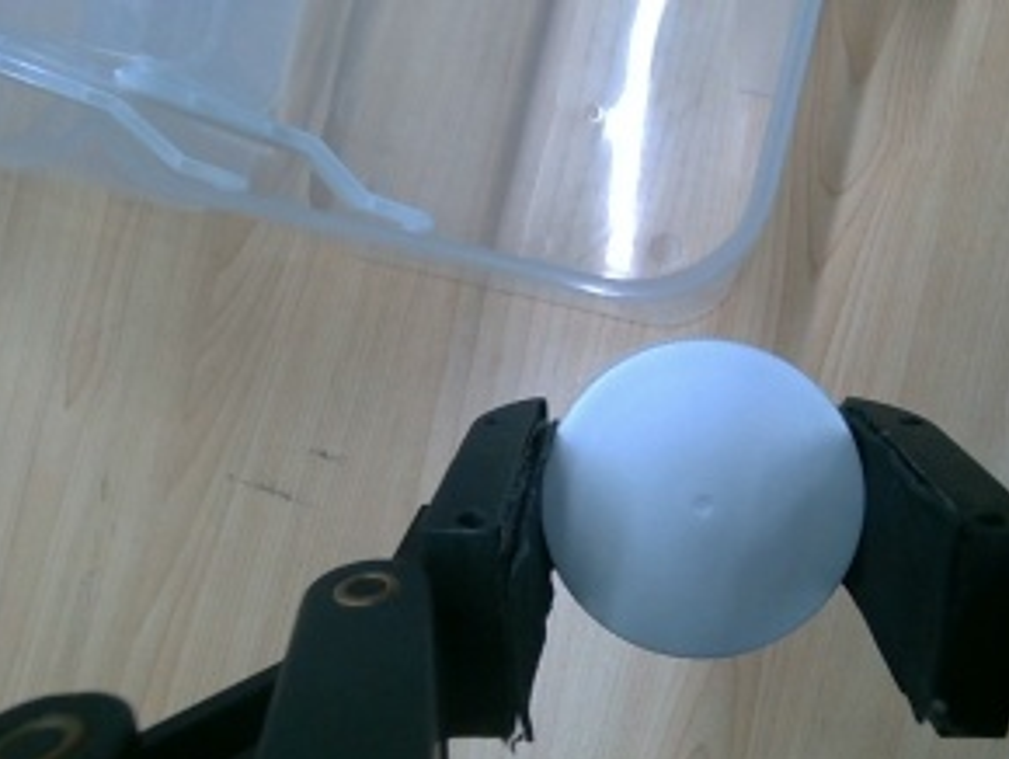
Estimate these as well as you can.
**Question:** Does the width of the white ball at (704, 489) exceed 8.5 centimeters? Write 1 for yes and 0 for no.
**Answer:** 0

